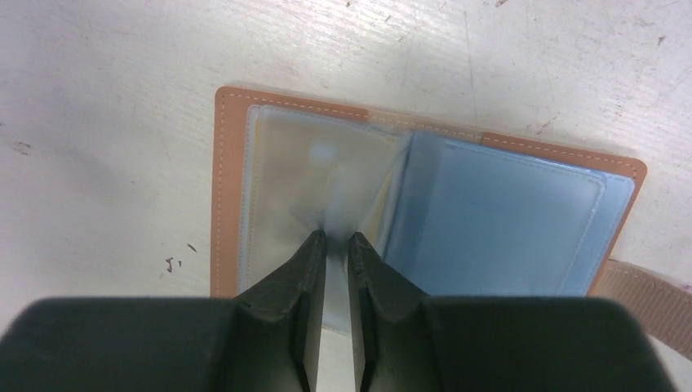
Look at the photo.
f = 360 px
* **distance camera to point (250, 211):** 156 millimetres
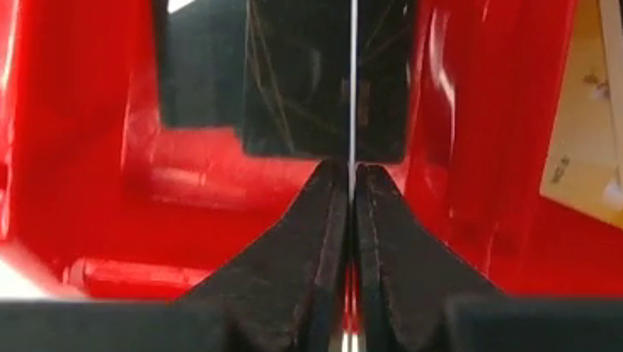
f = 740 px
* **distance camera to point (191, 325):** 40 millimetres
